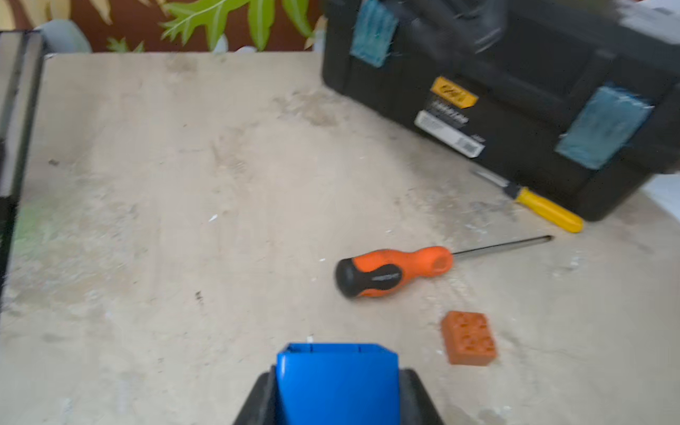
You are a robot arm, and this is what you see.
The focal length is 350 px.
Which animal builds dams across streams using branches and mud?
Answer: Beavers build dams from branches and mud.
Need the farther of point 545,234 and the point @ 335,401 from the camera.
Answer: point 545,234
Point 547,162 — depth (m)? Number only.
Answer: 0.402
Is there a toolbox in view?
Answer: Yes, there is a black toolbox at the top right.
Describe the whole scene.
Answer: A pale, scuffed surface holds an orange and black screwdriver, a smaller yellow-handled one and an orange toy brick. A black case with blue-grey latches sits at the back right, and a gripper holds something blue at the bottom edge. Behind the surface is a brown area with a green and yellow leaf pattern.
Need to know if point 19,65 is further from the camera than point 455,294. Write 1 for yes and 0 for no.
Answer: 1
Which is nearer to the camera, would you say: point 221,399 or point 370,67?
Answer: point 221,399
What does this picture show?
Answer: A gripper holds a blue block above a pale, worn surface with screwdrivers, a small orange brick and a black toolbox on it.
